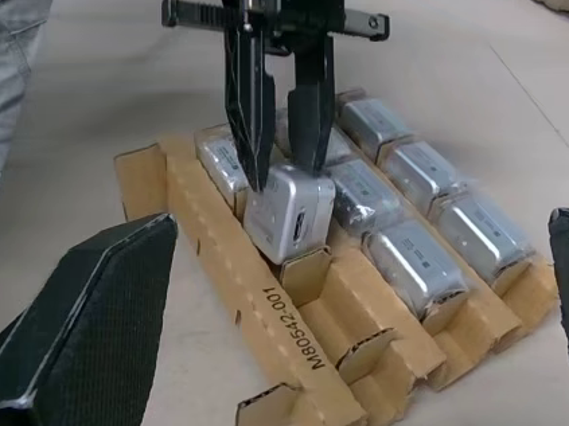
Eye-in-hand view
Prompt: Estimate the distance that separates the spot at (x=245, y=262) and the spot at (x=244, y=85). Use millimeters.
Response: Around 80 millimeters

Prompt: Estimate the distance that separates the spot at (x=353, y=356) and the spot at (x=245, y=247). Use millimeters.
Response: Around 71 millimeters

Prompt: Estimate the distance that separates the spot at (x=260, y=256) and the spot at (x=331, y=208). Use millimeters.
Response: Around 40 millimeters

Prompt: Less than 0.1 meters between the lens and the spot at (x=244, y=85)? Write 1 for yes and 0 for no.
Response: 0

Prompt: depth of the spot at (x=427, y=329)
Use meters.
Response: Around 0.239 meters

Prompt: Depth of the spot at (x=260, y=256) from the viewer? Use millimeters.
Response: Around 251 millimeters

